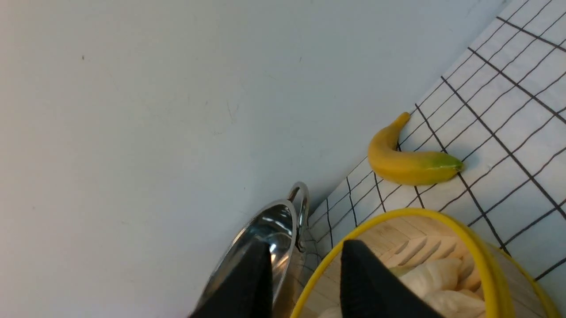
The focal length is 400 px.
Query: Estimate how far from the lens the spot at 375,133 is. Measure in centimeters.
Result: Its depth is about 48.2 cm.
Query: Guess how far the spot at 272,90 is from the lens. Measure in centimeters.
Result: That's 44.9 cm.
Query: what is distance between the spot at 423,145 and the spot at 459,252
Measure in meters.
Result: Roughly 0.148 m.
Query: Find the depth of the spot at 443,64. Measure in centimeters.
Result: Somewhere near 44.0 cm.
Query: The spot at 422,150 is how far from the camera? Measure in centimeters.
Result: About 41.8 cm from the camera.
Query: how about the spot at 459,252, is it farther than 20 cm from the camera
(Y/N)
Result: Y.
